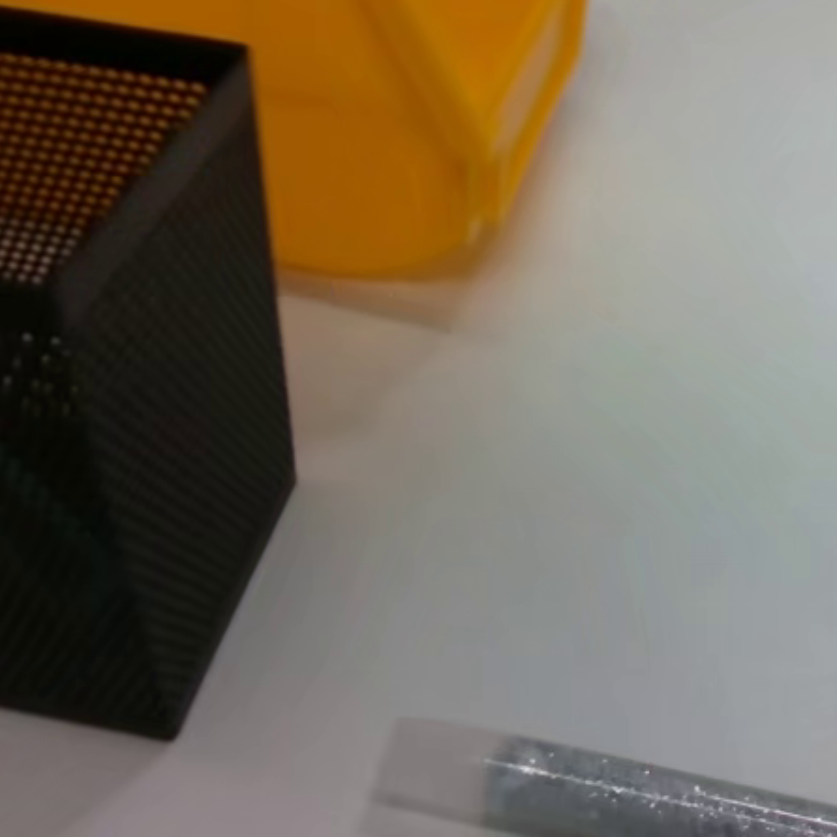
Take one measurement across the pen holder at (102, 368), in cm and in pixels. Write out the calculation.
True size: about 12.8 cm
Edges: (132, 29), (132, 732)
Apparent size = 732 - 29 = 703 px
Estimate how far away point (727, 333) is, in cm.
32.5
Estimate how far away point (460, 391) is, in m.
0.298
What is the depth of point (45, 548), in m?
0.183
